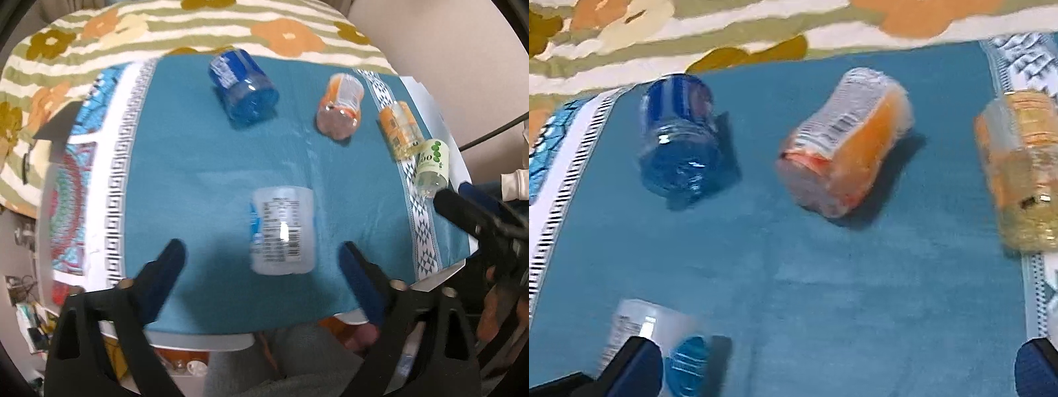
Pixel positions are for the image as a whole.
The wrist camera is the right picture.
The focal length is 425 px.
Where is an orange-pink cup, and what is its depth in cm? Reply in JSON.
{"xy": [845, 150], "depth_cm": 24.0}
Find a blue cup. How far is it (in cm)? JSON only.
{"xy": [683, 142], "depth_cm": 27.3}
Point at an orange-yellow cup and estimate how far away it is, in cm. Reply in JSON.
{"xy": [1037, 174], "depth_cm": 20.4}
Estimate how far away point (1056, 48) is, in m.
0.323
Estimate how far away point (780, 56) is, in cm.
66.5
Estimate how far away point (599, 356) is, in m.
0.267
